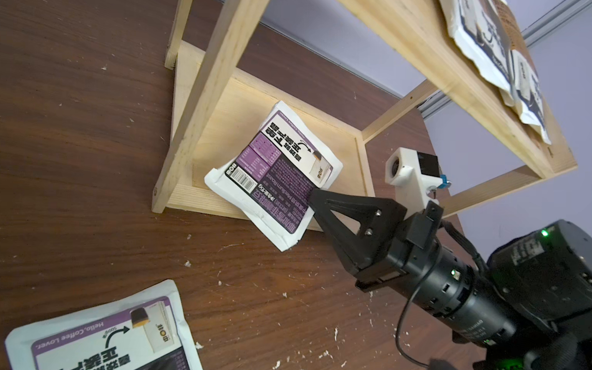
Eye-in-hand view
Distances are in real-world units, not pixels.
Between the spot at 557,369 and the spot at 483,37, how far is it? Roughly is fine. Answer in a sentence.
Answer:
As the crow flies, the spot at 483,37 to the spot at 557,369 is 22 cm.
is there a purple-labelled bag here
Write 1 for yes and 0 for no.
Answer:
1
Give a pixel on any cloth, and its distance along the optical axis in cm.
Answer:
I don't see any cloth in this image.
